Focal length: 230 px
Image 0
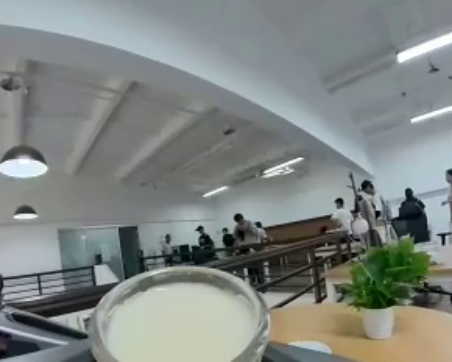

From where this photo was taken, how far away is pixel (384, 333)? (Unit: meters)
0.53 m

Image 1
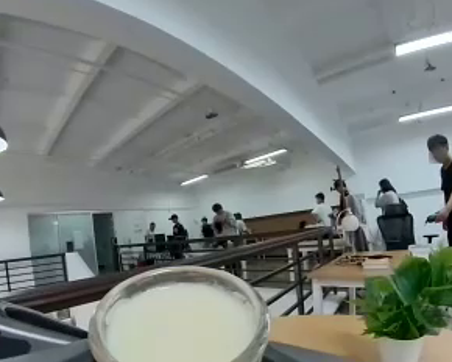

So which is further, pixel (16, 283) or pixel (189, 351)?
Pixel (16, 283)

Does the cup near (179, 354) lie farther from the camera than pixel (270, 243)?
No

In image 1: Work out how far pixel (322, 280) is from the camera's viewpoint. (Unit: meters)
1.38 m

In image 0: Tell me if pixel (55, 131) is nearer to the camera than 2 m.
No

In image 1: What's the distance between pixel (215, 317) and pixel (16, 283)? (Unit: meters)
6.48 m

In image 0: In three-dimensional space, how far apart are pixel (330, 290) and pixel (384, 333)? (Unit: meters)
1.11 m

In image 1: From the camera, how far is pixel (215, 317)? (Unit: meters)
0.07 m

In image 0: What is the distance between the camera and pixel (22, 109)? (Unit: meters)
2.88 m

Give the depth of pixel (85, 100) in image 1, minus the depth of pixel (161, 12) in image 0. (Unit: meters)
2.30 m

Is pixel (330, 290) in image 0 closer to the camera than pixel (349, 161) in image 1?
Yes

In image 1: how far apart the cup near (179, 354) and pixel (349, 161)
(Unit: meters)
5.70 m

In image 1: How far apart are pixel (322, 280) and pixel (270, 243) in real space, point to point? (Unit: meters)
0.42 m

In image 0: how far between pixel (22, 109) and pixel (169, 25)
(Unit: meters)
3.00 m

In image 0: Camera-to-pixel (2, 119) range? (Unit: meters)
2.96 m

